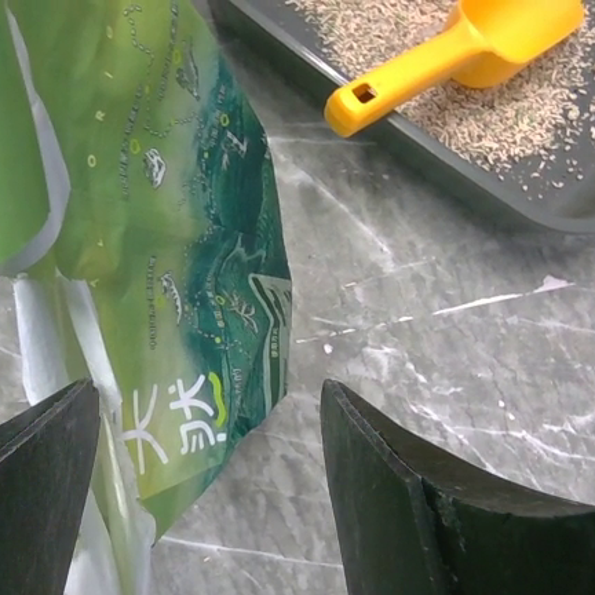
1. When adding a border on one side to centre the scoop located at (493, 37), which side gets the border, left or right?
Right
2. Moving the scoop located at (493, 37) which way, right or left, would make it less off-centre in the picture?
Left
